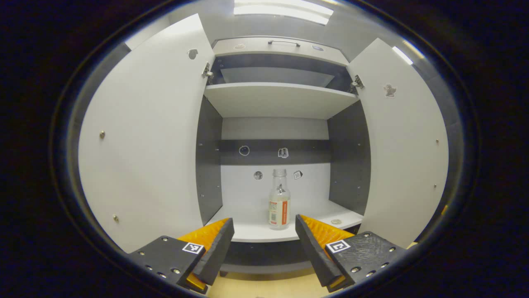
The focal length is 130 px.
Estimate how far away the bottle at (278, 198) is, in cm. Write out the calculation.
Physical span ≈ 5.7 cm
Opposite edges: (269, 198), (290, 199)
Span in pixels = √((290 − 269)² + (199 − 198)²) = 21 px
Distance from the camera = focal length × physical span ÷ span in pixels = 130 × 5.7 ÷ 21 = 35.3 cm
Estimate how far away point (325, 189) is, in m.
0.57
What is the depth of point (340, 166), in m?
0.49
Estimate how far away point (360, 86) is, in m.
0.30
